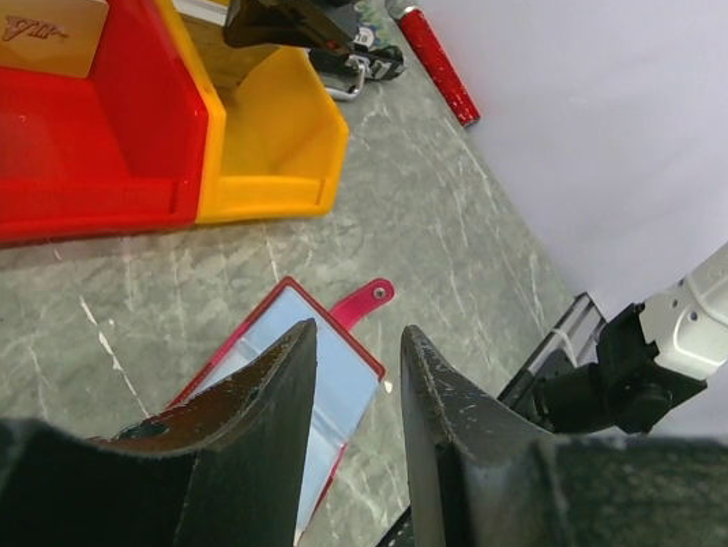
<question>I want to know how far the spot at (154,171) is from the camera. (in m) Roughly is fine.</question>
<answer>0.32 m.</answer>
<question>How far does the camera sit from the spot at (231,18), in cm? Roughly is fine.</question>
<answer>34 cm.</answer>
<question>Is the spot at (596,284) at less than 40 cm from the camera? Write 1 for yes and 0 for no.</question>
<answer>0</answer>
